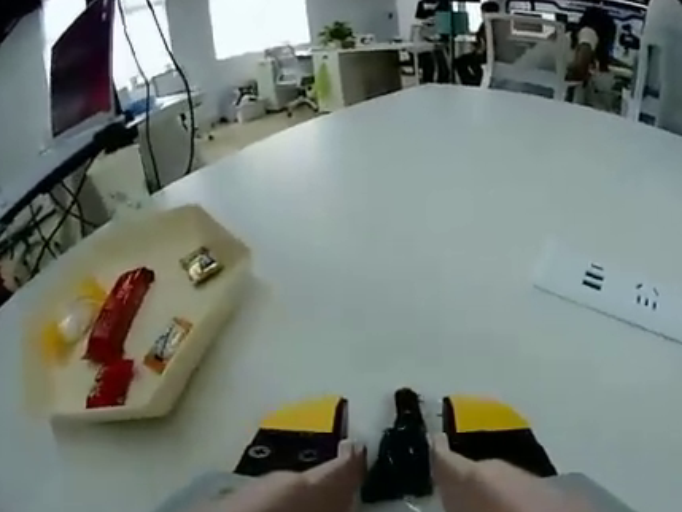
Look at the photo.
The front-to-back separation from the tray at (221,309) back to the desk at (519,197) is 8.7 centimeters.
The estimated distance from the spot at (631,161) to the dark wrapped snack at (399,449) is 45.2 centimeters.
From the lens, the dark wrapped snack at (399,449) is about 11.5 centimeters away.
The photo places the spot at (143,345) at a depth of 19.0 centimeters.
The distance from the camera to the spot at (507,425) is 7.7 centimeters.
